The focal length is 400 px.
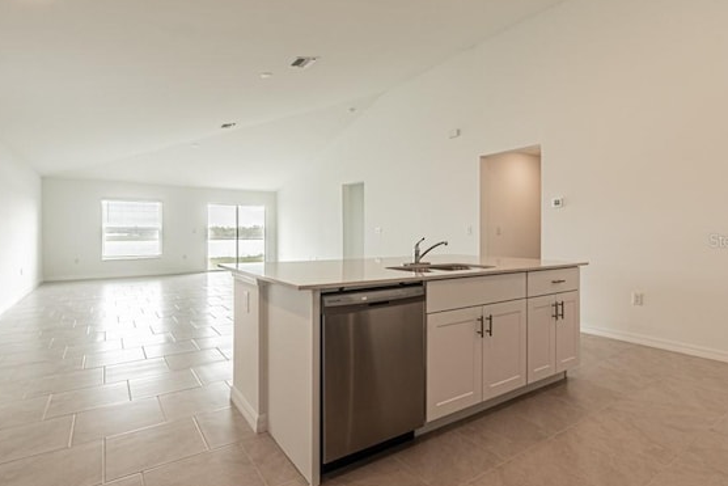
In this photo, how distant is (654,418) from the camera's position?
231 centimetres

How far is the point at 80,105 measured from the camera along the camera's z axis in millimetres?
4208

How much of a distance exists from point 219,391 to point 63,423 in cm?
86

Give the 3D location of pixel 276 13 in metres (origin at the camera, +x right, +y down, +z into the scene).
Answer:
(-0.67, -1.77, 3.04)

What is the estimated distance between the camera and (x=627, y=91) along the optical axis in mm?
3865

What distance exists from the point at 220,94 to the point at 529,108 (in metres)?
3.69

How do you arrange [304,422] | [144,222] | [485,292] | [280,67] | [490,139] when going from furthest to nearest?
[144,222] → [490,139] → [280,67] → [485,292] → [304,422]

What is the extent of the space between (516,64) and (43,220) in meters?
10.1

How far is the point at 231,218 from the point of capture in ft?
37.7

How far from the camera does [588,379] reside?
9.72ft

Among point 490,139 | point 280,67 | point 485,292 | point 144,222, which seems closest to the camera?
point 485,292

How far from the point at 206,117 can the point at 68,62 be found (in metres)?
2.55

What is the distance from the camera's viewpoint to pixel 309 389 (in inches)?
67.9

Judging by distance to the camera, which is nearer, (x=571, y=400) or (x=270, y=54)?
(x=571, y=400)

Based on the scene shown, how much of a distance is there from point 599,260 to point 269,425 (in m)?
3.73

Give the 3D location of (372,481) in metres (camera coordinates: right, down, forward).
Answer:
(0.04, 1.05, 1.75)

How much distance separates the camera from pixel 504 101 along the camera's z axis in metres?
4.98

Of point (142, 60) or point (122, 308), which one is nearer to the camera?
point (142, 60)

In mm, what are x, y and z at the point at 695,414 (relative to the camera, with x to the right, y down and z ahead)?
(1983, 1023, 2348)

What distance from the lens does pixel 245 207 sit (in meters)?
11.7

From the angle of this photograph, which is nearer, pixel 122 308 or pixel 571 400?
pixel 571 400

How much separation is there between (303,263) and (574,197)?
3320 millimetres

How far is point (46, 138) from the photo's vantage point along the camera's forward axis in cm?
550
